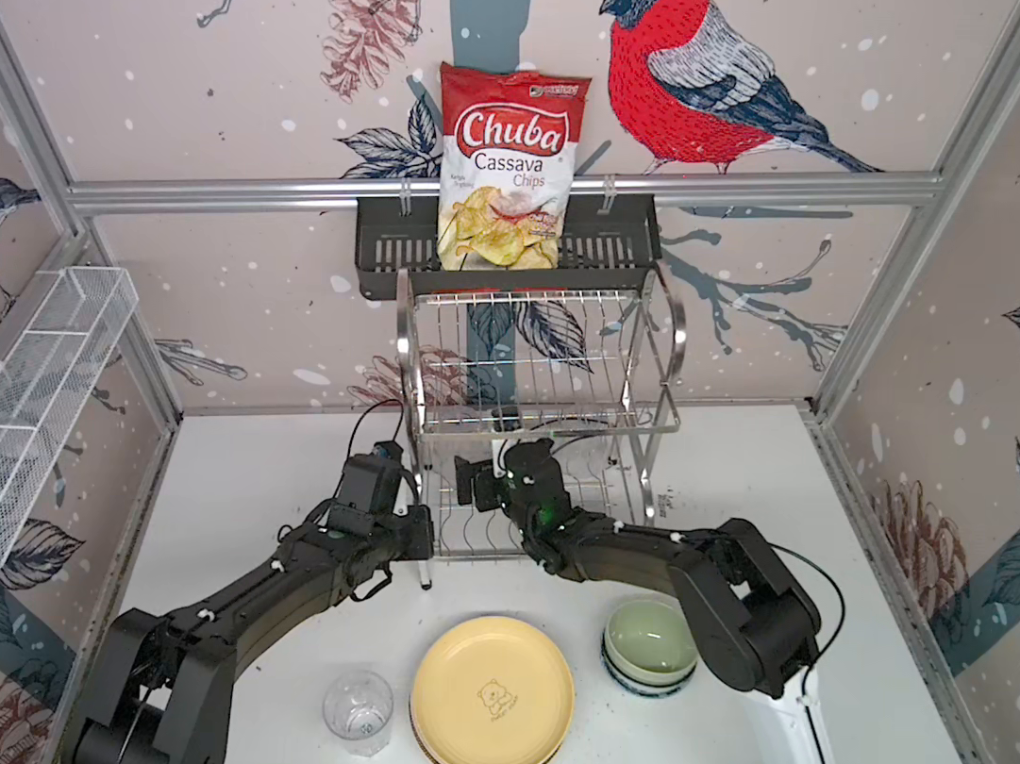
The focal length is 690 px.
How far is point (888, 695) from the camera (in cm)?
90.2
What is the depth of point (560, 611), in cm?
98.3
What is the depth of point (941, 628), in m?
0.984
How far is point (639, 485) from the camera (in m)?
0.945
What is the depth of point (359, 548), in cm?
67.7
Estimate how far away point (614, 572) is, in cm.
72.0
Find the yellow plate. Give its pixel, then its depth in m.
(492, 699), 0.862 m
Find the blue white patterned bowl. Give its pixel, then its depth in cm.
(650, 690), 83.2 cm
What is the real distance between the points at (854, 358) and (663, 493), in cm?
42.0
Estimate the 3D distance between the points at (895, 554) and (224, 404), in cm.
116.9
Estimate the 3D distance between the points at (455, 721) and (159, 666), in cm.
44.0
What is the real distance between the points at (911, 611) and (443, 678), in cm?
71.5
